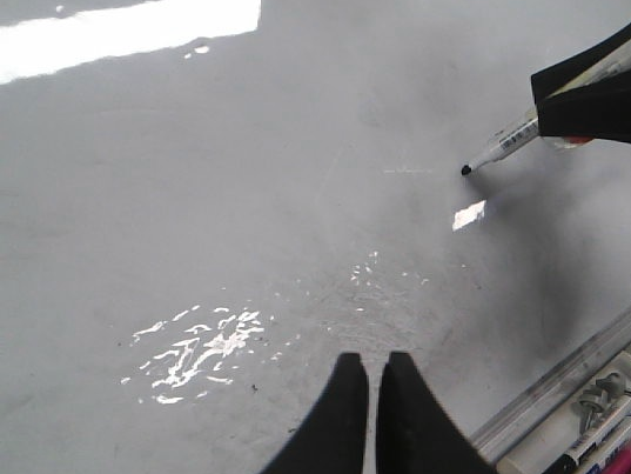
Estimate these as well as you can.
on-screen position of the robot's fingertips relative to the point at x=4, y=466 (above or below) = Above.
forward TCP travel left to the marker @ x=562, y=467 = 29.5 cm.
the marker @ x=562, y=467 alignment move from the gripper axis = Right: 16.2 cm, down: 29.2 cm.
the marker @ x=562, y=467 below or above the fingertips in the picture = Below.
